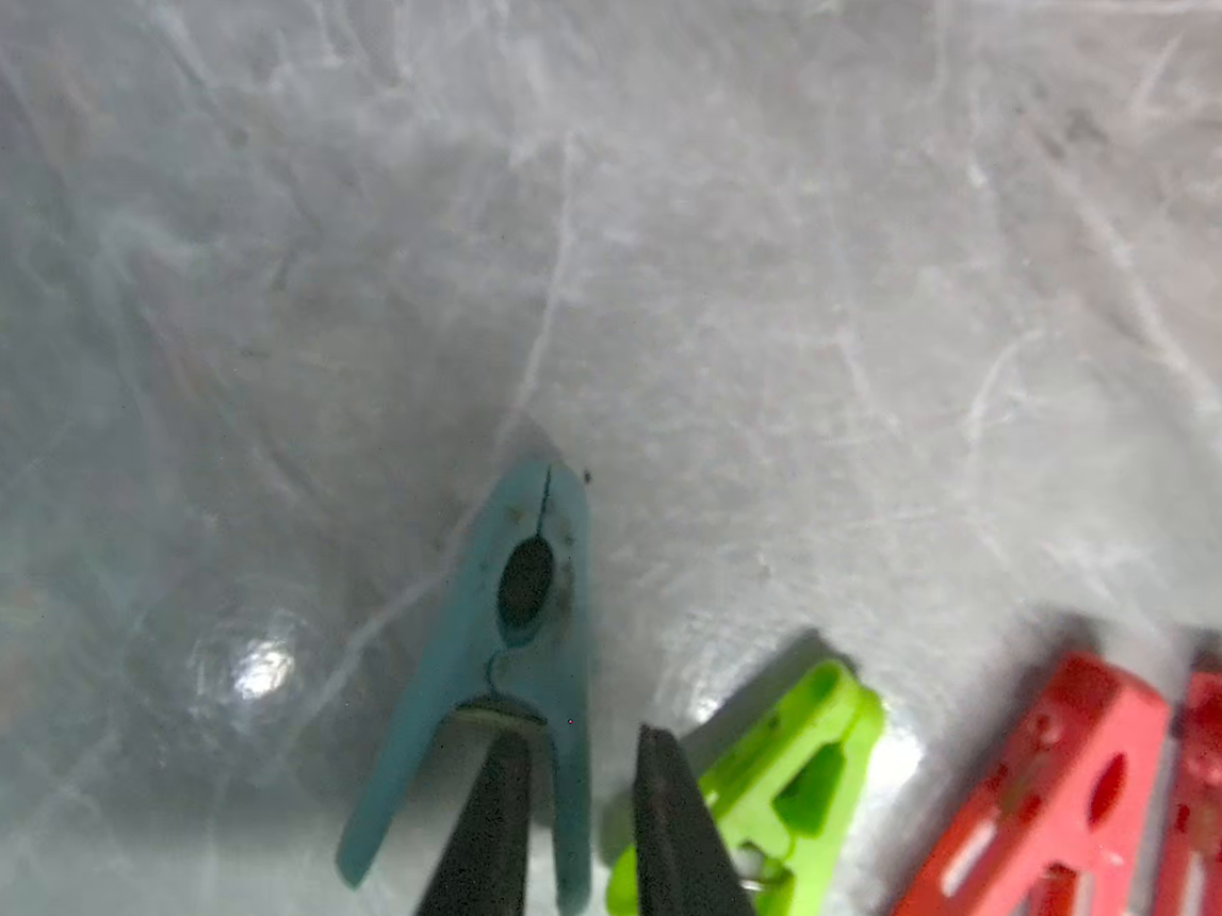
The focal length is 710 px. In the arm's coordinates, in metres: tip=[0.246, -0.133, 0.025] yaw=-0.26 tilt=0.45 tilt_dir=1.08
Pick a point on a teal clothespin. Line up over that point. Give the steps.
Teal clothespin: at (503, 650)
Where the gripper would land: (590, 729)
Gap right in the picture ≈ -0.012 m
Gap up in the picture ≈ 0.011 m
Picture right, in the arm's axes = (cos(yaw), sin(yaw)) = (cos(-0.26), sin(-0.26)) = (0.966, -0.257)
Picture up, in the arm's axes = (-sin(yaw), cos(yaw)) = (0.257, 0.966)
Move = gap right × picture right + gap up × picture up = -0.012 × (0.966, -0.257) + 0.011 × (0.257, 0.966) = (-0.009, 0.014) m
Target = tip + move = (0.246, -0.133) + (-0.009, 0.014) = (0.237, -0.119) m
Distance to move = √((-0.009)² + 0.014²) = 0.017 m
Lined up before the move (within 0.02 m)? 0.017 < 0.02, so yes
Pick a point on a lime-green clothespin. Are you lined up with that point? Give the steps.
Lime-green clothespin: at (779, 783)
Where the gripper would land: (590, 729)
Gap right in the picture ≈ 0.027 m
Gap up in the picture ≈ -0.007 m
Picture right, in the arm's axes = (cos(yaw), sin(yaw)) = (cos(-0.26), sin(-0.26)) = (0.966, -0.257)
Picture up, in the arm's axes = (-sin(yaw), cos(yaw)) = (0.257, 0.966)
Move = gap right × picture right + gap up × picture up = 0.027 × (0.966, -0.257) + (-0.007) × (0.257, 0.966) = (0.024, -0.014) m
Target = tip + move = (0.246, -0.133) + (0.024, -0.014) = (0.270, -0.147) m
Distance to move = √(0.024² + (-0.014)²) = 0.028 m
Lined up (within 0.02 m)? 0.028 ≥ 0.02, so no
